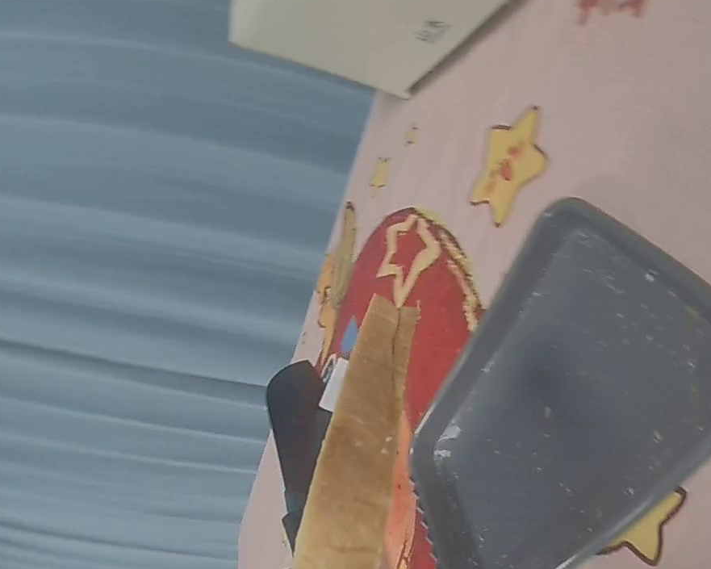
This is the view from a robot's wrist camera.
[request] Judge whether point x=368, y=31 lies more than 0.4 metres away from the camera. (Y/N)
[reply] N
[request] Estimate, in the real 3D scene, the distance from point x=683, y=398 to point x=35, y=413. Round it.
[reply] 1.58 metres
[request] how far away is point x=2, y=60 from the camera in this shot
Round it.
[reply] 0.69 metres
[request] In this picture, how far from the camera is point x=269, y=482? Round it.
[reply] 0.61 metres
